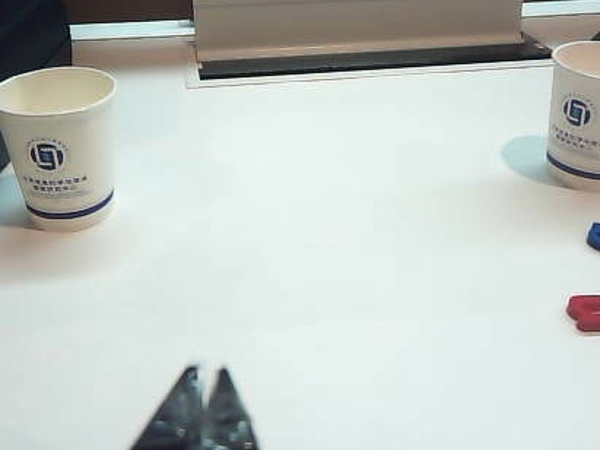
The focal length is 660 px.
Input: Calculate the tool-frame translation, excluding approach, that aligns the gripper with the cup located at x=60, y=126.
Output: 11.1 cm left / 10.1 cm down
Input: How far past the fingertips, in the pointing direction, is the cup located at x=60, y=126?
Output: 26.2 cm
